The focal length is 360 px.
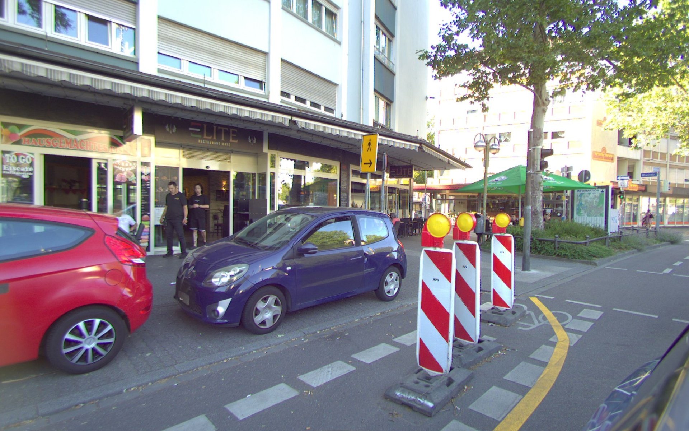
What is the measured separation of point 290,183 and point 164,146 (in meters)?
9.42

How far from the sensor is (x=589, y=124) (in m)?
28.7

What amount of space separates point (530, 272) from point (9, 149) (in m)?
11.3

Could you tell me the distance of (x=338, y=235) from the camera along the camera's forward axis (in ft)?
18.5

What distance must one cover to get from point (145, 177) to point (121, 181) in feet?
1.64

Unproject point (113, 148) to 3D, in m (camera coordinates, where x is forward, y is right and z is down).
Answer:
(8.19, -5.20, -1.39)

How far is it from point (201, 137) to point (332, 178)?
5.54 m

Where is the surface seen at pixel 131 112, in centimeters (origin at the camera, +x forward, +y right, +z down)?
(742, -435, -197)

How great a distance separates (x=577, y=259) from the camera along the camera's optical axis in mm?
10129

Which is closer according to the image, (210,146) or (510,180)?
(210,146)

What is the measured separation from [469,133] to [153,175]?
30462 millimetres

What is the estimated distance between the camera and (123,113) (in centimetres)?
807

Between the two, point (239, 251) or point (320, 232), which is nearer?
point (239, 251)

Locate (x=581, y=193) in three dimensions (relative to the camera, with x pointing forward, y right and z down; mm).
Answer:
(15684, 10618, -749)

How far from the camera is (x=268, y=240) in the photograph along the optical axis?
4.78 meters

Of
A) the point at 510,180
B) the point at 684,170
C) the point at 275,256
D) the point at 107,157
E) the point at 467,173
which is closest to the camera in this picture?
the point at 275,256

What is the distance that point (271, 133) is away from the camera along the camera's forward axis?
35.7 feet

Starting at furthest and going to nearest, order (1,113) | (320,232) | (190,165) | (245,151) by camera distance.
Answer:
(245,151) > (190,165) > (1,113) > (320,232)

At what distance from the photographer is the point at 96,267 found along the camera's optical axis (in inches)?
128

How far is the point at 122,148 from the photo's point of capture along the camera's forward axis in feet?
27.1

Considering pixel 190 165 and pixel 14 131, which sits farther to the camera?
pixel 190 165

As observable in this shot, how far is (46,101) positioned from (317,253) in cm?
688

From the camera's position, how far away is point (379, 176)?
17828mm
